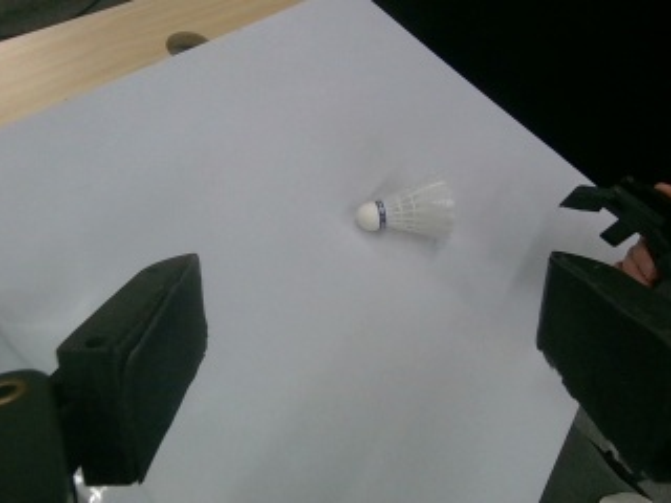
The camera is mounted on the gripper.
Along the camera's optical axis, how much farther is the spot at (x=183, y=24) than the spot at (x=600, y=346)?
409 millimetres.

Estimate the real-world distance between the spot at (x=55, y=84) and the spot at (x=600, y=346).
468 millimetres.

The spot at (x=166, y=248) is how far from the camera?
343 millimetres.

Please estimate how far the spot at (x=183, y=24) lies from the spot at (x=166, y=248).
289 millimetres.

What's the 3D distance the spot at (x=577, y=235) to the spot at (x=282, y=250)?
338 millimetres.

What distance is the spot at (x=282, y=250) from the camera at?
376 millimetres.

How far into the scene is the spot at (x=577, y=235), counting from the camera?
506 millimetres.

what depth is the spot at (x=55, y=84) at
401 millimetres.

